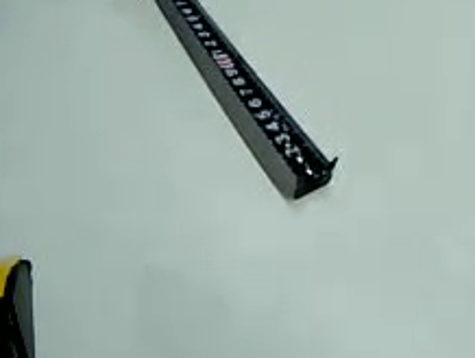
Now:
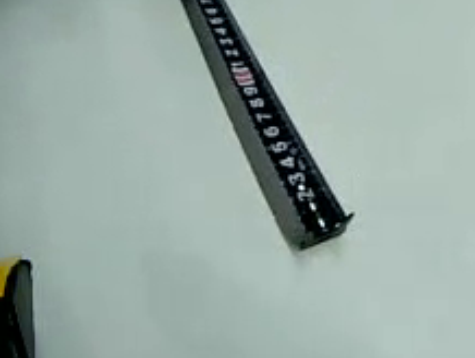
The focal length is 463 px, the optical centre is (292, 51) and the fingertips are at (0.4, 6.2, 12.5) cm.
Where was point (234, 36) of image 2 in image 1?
[211, 32]
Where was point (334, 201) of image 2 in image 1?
[319, 156]
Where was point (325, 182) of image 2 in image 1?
[308, 138]
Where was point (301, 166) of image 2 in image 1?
[285, 129]
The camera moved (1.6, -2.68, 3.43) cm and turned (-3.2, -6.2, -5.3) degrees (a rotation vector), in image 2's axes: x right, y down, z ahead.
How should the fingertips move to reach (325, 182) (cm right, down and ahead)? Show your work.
In image 1: (308, 138)
Lens distortion: small
With the camera's turn undone = (308, 138) rotated by (3.2, 6.2, 5.3) degrees = (351, 116)
Disparity in y = 116 - 182 = -66 px
Pixels from centre = 116 - 51 = 65 px
Depth = (focal length * move down - pixels from centre * move ahead) / disparity = (463 * (-2.68) - 65 * 3.43) / (-66) = (-1240.84 - 222.95) / (-66) = -1463.79 / (-66) = 22.2 cm
Right of the camera = (x - centre x) * depth / focal length = (325 - 292) * 22.2 / 463 = 1.6 cm
Down from the camera = (y - centre y) * depth / focal length = (182 - 51) * 22.2 / 463 = 6.3 cm
From the fingertips = (right, down, depth) - fingertips = (1.6, 6.3, 22.2) - (0.4, 6.2, 12.5) = (1.2, 0.1, 9.7) cm
Between the fingers? no
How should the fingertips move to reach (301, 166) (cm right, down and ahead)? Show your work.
In image 1: (285, 129)
Lens distortion: small
With the camera's turn undone = (285, 129) rotated by (3.2, 6.2, 5.3) degrees = (329, 104)
Disparity in y = 104 - 166 = -62 px
Pixels from centre = 104 - 51 = 53 px
Depth = (focal length * move down - pixels from centre * move ahead) / disparity = (463 * (-2.68) - 53 * 3.43) / (-62) = (-1240.84 - 181.79) / (-62) = -1422.63 / (-62) = 22.9 cm
Right of the camera = (x - centre x) * depth / focal length = (301 - 292) * 22.9 / 463 = 0.4 cm
Down from the camera = (y - centre y) * depth / focal length = (166 - 51) * 22.9 / 463 = 5.7 cm
From the fingertips = (right, down, depth) - fingertips = (0.4, 5.7, 22.9) - (0.4, 6.2, 12.5) = (0.0, -0.5, 10.4) cm
Between the fingers? no
